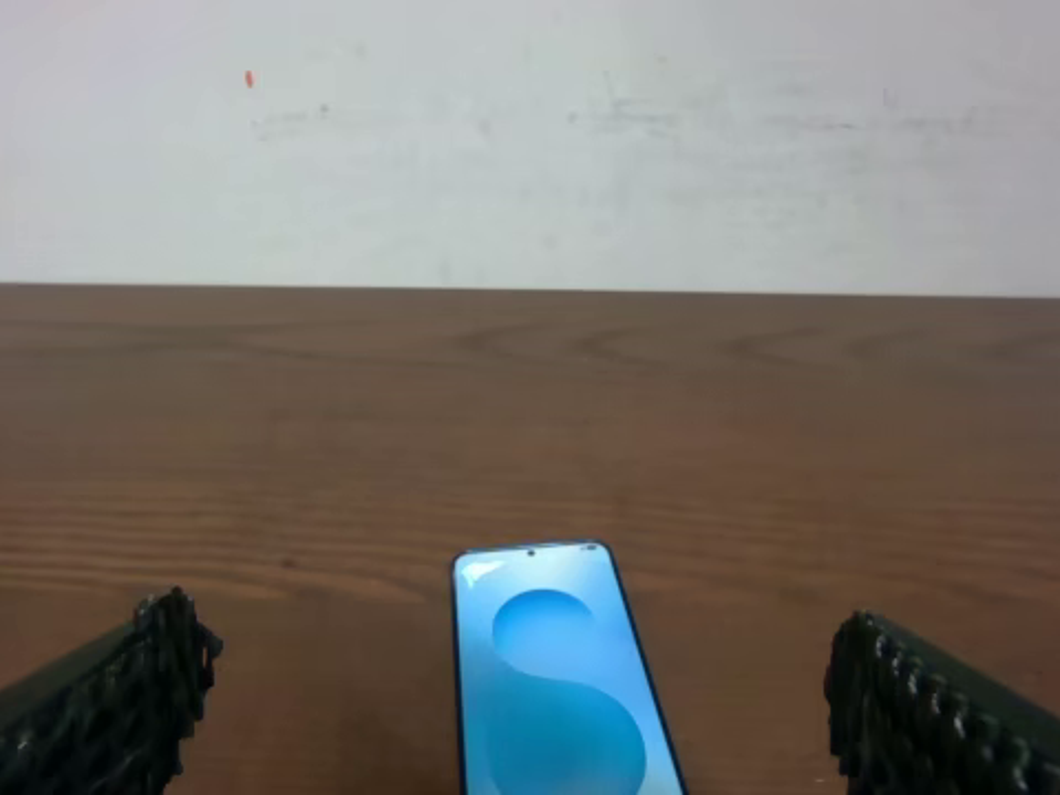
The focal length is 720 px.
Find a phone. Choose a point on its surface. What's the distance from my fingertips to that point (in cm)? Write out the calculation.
Where the fingertips would meet: pixel (510, 652), depth ≈ 9.5 cm
Phone: pixel (564, 736), depth ≈ 25.6 cm
Ahead = object depth - fingertip depth = 25.6 - 9.5 = 16.1 cm
Right of the fingertips ≈ 1.7 cm
Down from the fingertips ≈ 8.7 cm
Straight-line distance = sqrt(ahead^2 + right^2 + down^2) = sqrt(16.1^2 + 1.7^2 + 8.7^2) = 18.4 cm
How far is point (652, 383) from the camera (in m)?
0.489
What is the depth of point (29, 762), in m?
0.065
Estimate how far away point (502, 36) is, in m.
0.515
